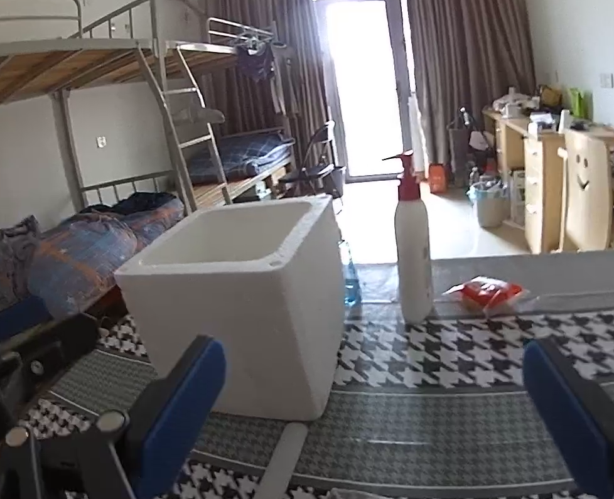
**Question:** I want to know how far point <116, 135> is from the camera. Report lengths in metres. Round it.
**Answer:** It's about 2.76 m away.

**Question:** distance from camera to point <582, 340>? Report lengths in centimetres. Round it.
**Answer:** The camera is 33 cm from point <582, 340>.

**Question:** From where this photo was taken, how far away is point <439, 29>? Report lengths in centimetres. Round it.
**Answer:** It's roughly 306 cm from the lens.

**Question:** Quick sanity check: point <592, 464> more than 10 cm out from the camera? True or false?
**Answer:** False

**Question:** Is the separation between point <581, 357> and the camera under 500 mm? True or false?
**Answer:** True

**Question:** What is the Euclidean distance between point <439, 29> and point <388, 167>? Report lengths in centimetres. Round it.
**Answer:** It comes to 154 cm.

